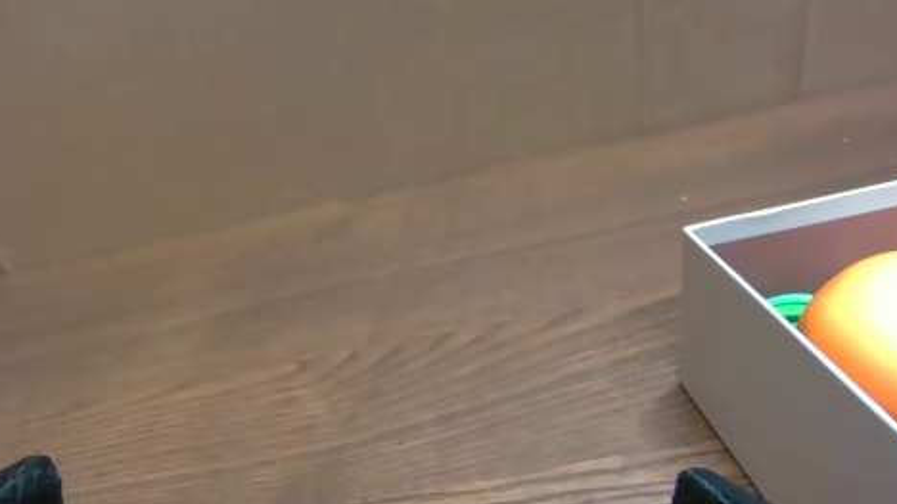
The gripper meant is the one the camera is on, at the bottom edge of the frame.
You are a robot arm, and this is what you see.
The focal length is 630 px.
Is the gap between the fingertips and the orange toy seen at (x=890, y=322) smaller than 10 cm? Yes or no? no
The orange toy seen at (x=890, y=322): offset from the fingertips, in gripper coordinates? right 17.9 cm, down 3.7 cm, forward 11.1 cm
